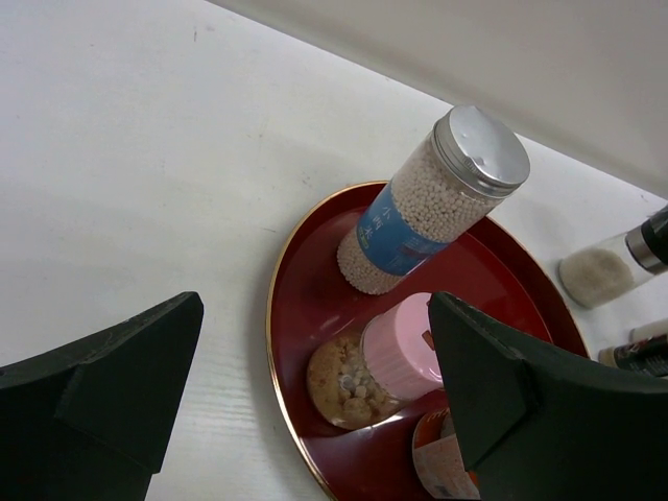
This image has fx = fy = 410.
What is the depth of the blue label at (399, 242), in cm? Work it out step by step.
Actual span ≈ 5.2 cm
Edges: (367, 209), (419, 263)
Apparent span = √((419 − 367)² + (263 − 209)²) = 75 px
Distance from the camera = focal length × actual span / apparent span = 410 × 5.2 / 75 = 28.4 cm
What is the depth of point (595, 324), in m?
0.44
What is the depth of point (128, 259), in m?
0.27
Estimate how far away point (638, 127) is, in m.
0.57
